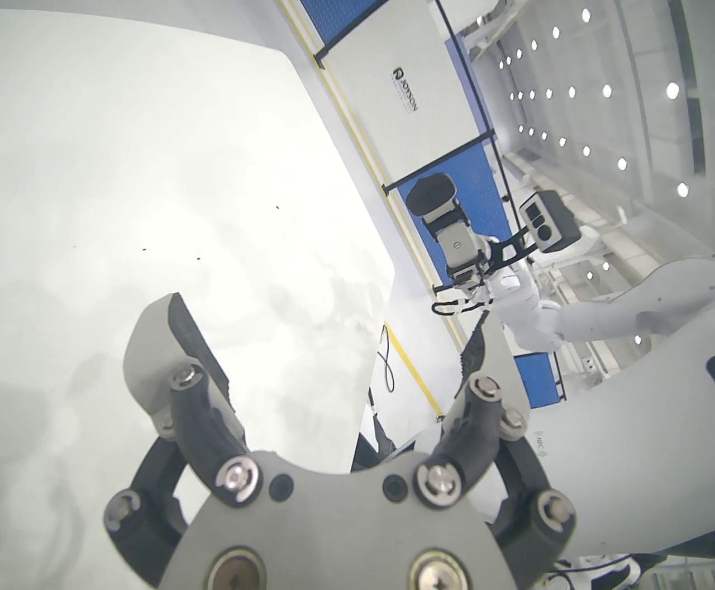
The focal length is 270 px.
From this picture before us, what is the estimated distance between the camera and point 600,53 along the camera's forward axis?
12.762ft

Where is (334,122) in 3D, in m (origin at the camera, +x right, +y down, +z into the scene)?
(-0.070, -1.671, 2.471)

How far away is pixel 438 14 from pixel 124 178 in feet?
10.117

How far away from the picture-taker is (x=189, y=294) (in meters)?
0.246

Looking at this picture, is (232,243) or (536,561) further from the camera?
(232,243)

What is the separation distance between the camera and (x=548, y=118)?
5591 millimetres

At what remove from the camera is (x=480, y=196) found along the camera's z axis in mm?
2746

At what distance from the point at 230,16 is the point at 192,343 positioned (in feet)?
7.688

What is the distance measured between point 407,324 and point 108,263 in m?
2.428

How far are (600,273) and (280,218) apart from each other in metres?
6.658

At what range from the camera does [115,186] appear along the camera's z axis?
21.3 cm

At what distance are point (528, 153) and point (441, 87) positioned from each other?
535.2cm

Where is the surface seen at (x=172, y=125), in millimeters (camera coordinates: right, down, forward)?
(-183, -188, 277)

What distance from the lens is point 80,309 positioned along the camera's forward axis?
0.174m

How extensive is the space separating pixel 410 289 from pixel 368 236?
2.295 m

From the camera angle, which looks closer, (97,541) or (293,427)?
(97,541)

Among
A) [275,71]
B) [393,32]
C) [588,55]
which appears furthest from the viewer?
[588,55]

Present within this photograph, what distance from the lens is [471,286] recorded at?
358mm

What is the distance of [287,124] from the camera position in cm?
48.8

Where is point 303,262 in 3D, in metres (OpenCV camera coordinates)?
(-0.060, -0.057, 0.415)

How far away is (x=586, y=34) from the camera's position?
3.948m

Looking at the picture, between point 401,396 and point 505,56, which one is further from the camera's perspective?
point 505,56

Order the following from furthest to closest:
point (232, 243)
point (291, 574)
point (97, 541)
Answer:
point (232, 243)
point (97, 541)
point (291, 574)
